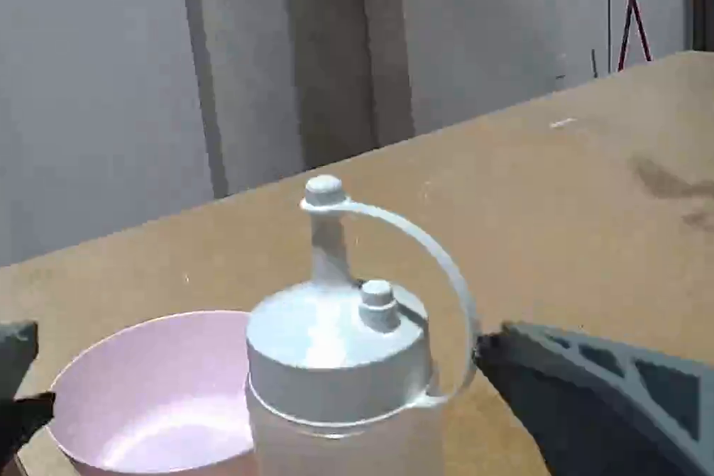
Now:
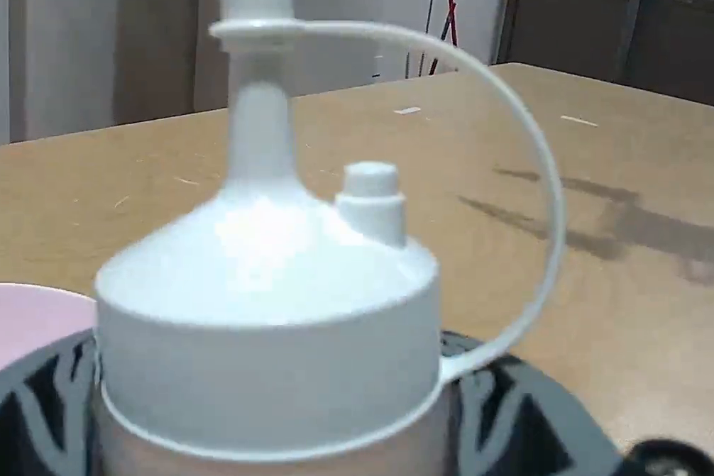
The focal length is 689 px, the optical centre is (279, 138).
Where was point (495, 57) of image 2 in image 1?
[685, 36]
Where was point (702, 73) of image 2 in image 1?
out of view
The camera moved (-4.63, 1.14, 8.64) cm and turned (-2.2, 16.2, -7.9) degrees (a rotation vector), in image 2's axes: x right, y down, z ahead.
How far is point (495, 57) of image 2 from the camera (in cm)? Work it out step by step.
Match in image 1: (685, 36)
Lens distortion: too large to triangulate
Depth by eye ≈ 426.4 cm
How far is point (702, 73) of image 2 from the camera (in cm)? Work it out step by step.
Match in image 1: out of view, so can't triangulate
Depth by eye ≈ 350.4 cm
